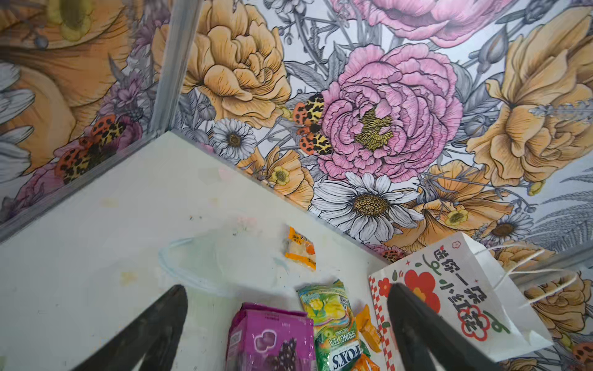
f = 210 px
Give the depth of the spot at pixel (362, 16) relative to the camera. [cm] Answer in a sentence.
The range from the camera to the spot at pixel (362, 16) is 41.6 centimetres.
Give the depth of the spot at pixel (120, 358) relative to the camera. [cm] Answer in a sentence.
The range from the camera to the spot at pixel (120, 358) is 5.9 centimetres.
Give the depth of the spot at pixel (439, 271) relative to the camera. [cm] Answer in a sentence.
The range from the camera to the spot at pixel (439, 271) is 44.7 centimetres.
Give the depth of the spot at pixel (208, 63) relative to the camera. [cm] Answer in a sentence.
The range from the camera to the spot at pixel (208, 63) is 50.4 centimetres.
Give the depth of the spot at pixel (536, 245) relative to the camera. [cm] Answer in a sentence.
The range from the camera to the spot at pixel (536, 245) is 63.8 centimetres.
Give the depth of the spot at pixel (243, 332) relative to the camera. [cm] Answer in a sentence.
The range from the camera to the spot at pixel (243, 332) is 29.9 centimetres.
